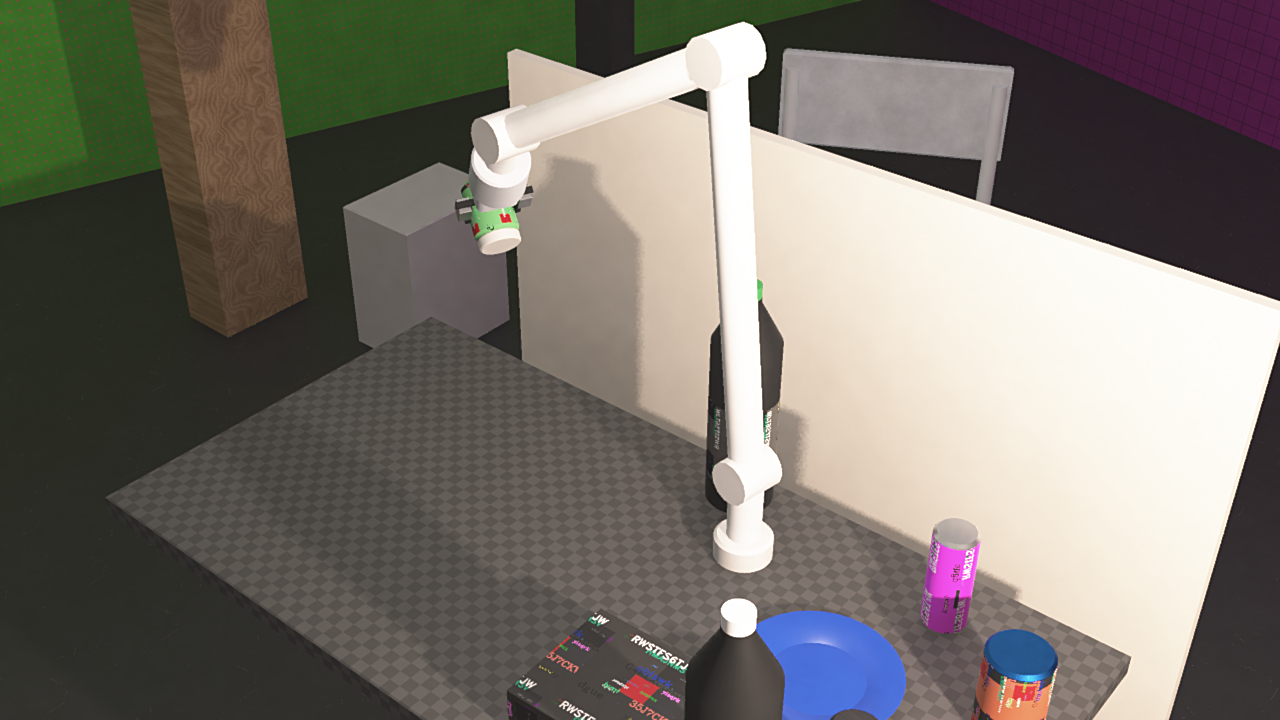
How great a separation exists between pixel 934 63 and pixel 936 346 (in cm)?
95.4

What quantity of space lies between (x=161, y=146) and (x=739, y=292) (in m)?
2.102

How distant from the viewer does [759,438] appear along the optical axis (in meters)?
1.663

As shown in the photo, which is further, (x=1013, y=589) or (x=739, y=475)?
(x=1013, y=589)

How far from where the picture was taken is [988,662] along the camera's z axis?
58.11 inches

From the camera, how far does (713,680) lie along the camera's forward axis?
125.3 cm

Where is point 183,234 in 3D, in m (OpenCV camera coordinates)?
(-1.056, -0.290, 3.369)

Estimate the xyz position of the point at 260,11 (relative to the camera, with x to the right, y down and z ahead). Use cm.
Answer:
(-82.9, -76.2, 318.1)

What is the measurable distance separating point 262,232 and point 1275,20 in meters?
2.928

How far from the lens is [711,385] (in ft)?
5.782

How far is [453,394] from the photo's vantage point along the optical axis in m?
2.053

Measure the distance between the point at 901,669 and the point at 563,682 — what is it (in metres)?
0.375

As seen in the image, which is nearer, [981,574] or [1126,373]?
[1126,373]

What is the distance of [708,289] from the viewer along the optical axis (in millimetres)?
2107

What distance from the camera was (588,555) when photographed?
5.805ft

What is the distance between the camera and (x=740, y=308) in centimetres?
157.8

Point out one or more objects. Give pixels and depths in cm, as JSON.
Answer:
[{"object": "plate", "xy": [833, 665], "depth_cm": 161.2}]

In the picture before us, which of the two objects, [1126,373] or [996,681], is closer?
[996,681]
